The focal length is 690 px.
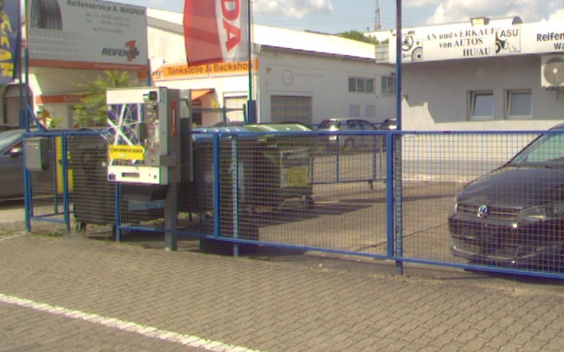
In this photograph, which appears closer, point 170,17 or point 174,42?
point 174,42

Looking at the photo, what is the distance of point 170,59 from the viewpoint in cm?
3459

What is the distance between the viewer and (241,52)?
43.9 feet

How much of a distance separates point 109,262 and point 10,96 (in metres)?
41.5

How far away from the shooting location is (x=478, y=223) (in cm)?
577

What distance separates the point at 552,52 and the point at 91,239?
9.40 meters

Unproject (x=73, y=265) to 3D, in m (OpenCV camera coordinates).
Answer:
(-2.02, 0.85, 7.63)

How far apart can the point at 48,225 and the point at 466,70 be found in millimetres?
9404

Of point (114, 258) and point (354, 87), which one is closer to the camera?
point (114, 258)

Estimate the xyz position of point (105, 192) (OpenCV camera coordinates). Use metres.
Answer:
(-2.13, 0.18, 9.33)

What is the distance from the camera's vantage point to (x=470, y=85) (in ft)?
51.7

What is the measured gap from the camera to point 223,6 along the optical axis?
13092 mm

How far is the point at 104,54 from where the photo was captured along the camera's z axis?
36.4 ft

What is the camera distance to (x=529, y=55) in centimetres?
1415

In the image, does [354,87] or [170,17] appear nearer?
[354,87]

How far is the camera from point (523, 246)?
19.2 ft

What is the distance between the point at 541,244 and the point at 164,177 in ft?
13.6

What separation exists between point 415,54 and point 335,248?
28.7 feet

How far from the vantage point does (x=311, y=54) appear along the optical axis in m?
32.5

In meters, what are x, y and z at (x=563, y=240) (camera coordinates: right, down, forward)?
(2.39, 0.55, 5.65)

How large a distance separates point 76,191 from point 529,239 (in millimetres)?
6259

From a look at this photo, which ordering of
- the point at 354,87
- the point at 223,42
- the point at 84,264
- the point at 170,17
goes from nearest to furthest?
the point at 84,264 < the point at 223,42 < the point at 354,87 < the point at 170,17

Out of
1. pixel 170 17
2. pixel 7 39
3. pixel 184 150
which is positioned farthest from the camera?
pixel 170 17
